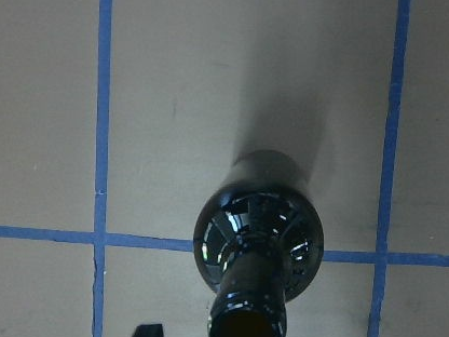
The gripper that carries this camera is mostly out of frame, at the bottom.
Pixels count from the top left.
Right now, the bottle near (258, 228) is 9.7 cm from the gripper tips.
